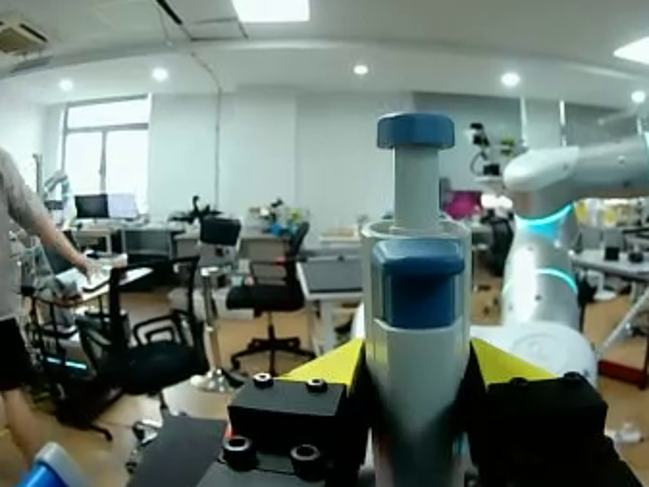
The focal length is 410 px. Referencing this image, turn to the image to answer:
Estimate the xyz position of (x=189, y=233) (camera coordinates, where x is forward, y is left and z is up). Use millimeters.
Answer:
(3946, 1354, 64)

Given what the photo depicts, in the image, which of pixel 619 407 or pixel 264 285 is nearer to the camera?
pixel 619 407

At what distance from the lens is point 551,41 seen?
318.5 cm

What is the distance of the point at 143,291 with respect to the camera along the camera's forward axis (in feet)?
15.268

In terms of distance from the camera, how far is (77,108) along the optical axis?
204.45 inches

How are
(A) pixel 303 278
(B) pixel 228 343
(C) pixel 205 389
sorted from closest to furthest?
(A) pixel 303 278 < (C) pixel 205 389 < (B) pixel 228 343

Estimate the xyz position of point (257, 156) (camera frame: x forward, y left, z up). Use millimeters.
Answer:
(5127, 884, 1077)

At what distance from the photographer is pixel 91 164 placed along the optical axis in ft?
17.244

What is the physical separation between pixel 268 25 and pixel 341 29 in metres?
0.680

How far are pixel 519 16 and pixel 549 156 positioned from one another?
3.090 m

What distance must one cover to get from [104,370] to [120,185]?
4.411 metres

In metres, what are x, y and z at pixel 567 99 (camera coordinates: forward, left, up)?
(4.934, -3.495, 2.078)

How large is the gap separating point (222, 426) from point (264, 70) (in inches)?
169.72

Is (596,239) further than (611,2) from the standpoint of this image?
Yes

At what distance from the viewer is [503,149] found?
2250 millimetres

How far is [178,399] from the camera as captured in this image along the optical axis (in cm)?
227.1

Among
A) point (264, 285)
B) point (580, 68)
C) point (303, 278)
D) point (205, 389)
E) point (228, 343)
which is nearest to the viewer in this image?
point (303, 278)

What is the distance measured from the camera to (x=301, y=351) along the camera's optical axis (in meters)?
2.837

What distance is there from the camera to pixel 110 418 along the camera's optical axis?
1.906 meters

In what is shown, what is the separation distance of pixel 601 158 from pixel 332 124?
4.843 metres

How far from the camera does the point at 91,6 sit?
249.4cm

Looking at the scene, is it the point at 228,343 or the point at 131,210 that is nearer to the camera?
the point at 228,343

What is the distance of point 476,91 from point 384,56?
1854mm
